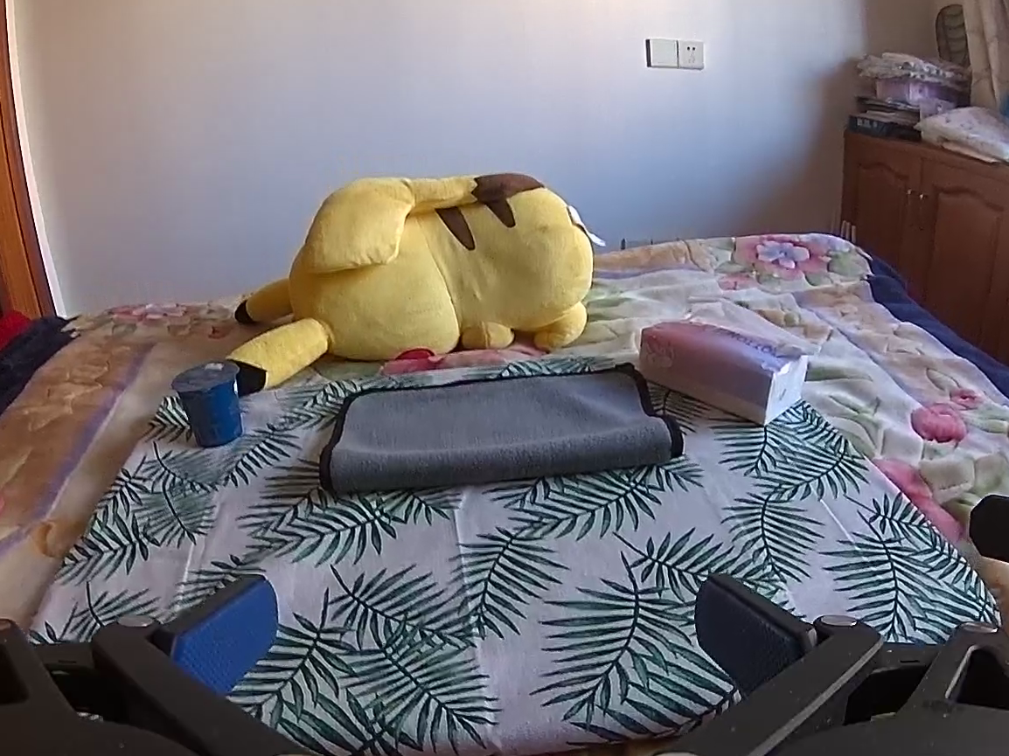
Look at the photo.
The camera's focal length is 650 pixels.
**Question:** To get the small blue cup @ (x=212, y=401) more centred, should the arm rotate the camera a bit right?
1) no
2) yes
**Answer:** 1

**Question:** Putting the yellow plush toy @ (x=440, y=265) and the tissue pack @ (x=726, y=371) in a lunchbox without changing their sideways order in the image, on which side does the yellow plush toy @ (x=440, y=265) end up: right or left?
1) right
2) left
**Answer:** 2

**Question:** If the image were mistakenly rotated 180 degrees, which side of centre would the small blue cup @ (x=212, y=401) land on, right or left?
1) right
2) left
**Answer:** 1

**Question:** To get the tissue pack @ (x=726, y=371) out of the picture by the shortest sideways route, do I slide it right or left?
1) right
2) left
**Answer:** 1

